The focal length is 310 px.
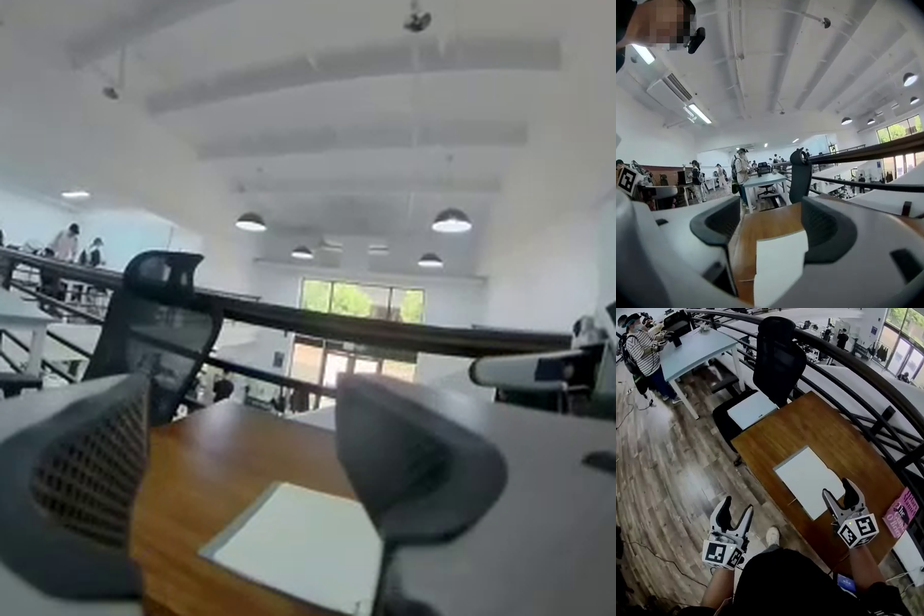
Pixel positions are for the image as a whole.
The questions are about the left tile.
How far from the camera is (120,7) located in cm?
165.7

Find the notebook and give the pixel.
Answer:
(296, 545)

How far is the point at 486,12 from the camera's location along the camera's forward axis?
191.7 centimetres

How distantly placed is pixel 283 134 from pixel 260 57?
161.8 centimetres

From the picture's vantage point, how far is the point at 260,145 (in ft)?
14.63

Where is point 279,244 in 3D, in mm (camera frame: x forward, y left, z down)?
(5888, 536, -1216)

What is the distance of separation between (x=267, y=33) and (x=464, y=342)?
10.982 ft

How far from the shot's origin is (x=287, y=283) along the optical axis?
19.084ft

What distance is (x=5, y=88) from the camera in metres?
1.74

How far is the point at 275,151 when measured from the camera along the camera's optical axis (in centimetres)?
442.5

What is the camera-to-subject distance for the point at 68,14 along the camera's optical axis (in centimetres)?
156.0

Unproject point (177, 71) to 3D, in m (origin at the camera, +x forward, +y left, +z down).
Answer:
(2.857, 1.561, -2.944)

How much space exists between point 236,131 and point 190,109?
0.97m

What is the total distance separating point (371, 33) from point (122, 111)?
3.62 m

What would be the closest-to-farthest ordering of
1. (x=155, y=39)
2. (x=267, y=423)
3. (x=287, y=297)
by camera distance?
(x=267, y=423) → (x=155, y=39) → (x=287, y=297)

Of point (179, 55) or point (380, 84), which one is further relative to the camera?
point (380, 84)

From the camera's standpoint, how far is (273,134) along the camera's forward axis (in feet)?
14.34

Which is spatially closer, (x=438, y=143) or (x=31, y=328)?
(x=31, y=328)
